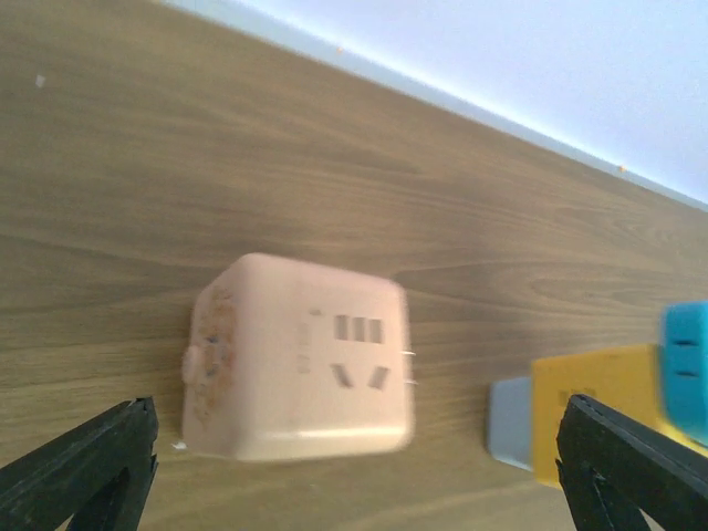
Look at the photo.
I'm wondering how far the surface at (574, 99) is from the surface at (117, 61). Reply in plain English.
It's about 31.9cm.
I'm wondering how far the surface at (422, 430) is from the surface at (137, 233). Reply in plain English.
It's about 15.2cm.
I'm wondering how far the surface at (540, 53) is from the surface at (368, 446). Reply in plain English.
It's about 27.5cm.
